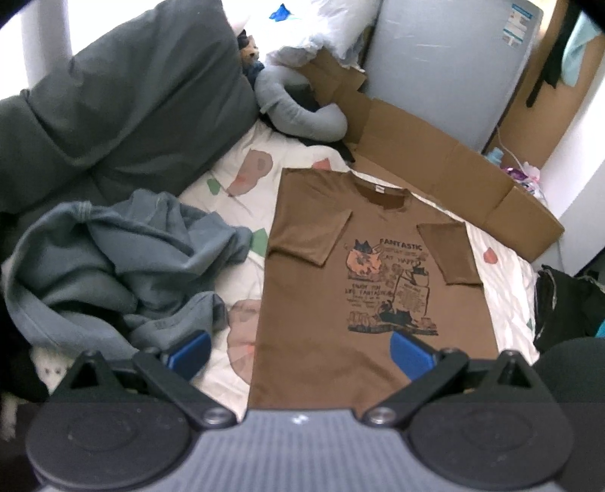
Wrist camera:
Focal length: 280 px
What's farther from the viewpoint: point x=281, y=128 or the bed located at x=242, y=212? point x=281, y=128
Length of the straight line joining point x=474, y=199 and the bed located at x=242, y=212? Round it. Spell it out. twenty-five inches
From point x=372, y=292, how far is the brown T-shirt located at x=314, y=303? Round it. Spell it out. four inches
Range to the brown T-shirt located at x=314, y=303? Round it. Spell it out. eighteen inches
Can you tell me which is farther away, point x=83, y=318 or point x=378, y=319? point x=378, y=319
Measure point x=213, y=87 to point x=83, y=318, straight line. Round it. Spell it out. twenty-one inches
Which has the larger distance to the camera, point x=213, y=87 or point x=368, y=325? point x=213, y=87
Distance of point x=474, y=199 from the lens? Round it. Spell it out. twenty-seven inches
